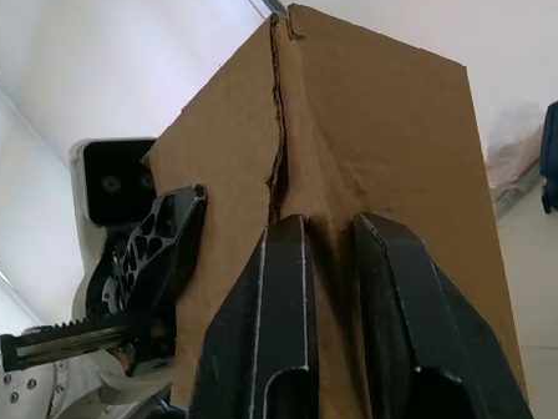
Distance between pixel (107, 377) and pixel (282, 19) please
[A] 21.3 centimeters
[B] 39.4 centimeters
[A] 21.3 centimeters
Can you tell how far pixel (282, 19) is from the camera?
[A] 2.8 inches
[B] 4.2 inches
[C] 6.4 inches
[B] 4.2 inches
